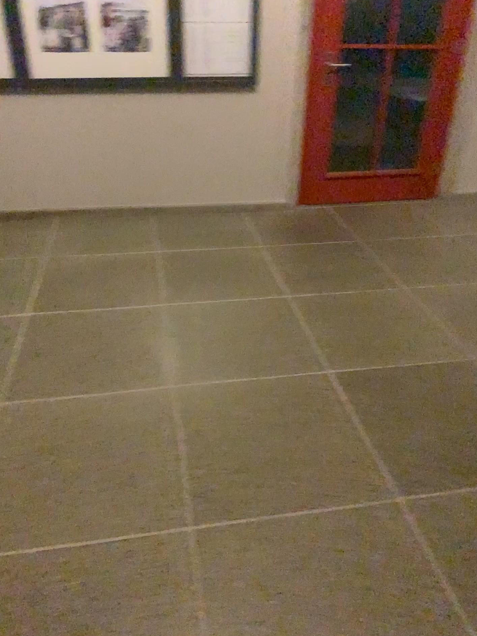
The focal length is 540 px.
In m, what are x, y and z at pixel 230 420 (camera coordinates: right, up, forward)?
(-0.03, -0.39, 2.06)

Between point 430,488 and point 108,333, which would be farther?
point 108,333

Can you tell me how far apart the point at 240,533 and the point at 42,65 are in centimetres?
307

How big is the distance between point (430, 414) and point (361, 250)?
161cm

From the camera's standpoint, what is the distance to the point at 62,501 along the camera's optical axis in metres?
1.70

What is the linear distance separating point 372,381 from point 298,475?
632 mm

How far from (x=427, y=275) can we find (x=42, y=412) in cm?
225

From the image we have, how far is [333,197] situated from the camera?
13.7ft

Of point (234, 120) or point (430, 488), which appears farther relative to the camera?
point (234, 120)

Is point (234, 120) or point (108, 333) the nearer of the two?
point (108, 333)

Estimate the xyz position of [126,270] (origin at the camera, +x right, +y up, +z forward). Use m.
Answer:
(-0.65, 0.28, 3.13)

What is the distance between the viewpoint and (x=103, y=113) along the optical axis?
3558 mm

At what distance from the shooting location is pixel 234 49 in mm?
3496

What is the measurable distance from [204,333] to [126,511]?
1056mm

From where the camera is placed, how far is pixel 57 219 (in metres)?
3.77

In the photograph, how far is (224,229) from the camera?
12.2 feet

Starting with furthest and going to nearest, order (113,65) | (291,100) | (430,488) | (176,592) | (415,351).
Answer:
(291,100)
(113,65)
(415,351)
(430,488)
(176,592)

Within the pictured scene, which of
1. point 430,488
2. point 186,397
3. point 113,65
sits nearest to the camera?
point 430,488

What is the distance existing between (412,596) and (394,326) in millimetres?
1424

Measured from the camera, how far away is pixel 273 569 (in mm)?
1522

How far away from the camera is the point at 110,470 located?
1.82m

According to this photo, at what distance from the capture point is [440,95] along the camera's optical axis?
3.97 meters

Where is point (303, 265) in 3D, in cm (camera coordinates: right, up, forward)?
(39, 32, 326)
